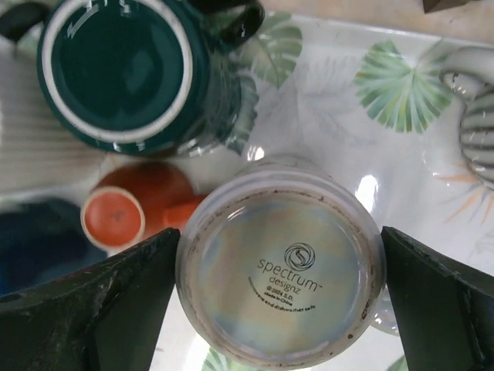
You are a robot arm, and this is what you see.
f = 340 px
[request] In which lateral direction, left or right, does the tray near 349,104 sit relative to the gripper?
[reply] To line up with the tray near 349,104, the gripper must shift right.
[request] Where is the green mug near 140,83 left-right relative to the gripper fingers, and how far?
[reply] The side offset from the fingertips to the green mug near 140,83 works out to 6.4 cm left.
